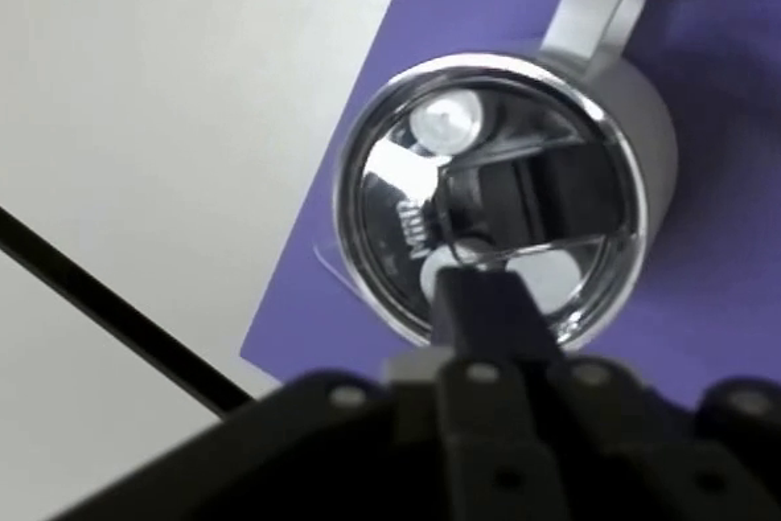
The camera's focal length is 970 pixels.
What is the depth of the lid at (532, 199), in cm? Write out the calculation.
Physical span: about 8.4 cm
Edge pixels: (334, 194), (643, 202)
Apparent span = sqrt((643 - 334)^2 + (202 - 194)^2) = 309 px
Distance = focal length * physical span / apparent span = 970 * 8.4 / 309 = 26.4 cm
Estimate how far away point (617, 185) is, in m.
0.251
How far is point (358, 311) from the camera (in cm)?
39.6
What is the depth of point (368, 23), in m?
0.371
